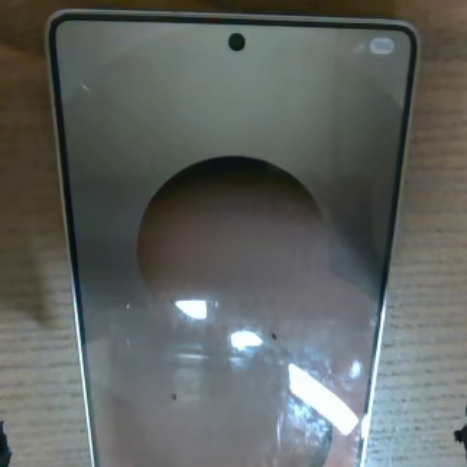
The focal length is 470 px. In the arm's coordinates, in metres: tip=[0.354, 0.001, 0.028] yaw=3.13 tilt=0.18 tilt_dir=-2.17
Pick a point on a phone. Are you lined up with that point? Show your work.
Phone: at (233, 114)
Spot straight below the gripper: (229, 359)
Gap right in the picture ≈ 0.000 m
Gap up in the picture ≈ 0.060 m
Picture right, in the arm's axes = (cos(yaw), sin(yaw)) = (cos(3.13), sin(3.13)) = (-1.000, 0.012)
Picture up, in the arm's axes = (-sin(yaw), cos(yaw)) = (-0.012, -1.000)
Move = gap right × picture right + gap up × picture up = 0.000 × (-1.000, 0.012) + 0.060 × (-0.012, -1.000) = (-0.001, -0.060) m
Goal = tip + move = (0.354, 0.001) + (-0.001, -0.060) = (0.353, -0.059) m
Distance to move = √((-0.001)² + (-0.060)²) = 0.060 m
Lined up (within 0.02 m)? 0.060 ≥ 0.02, so no
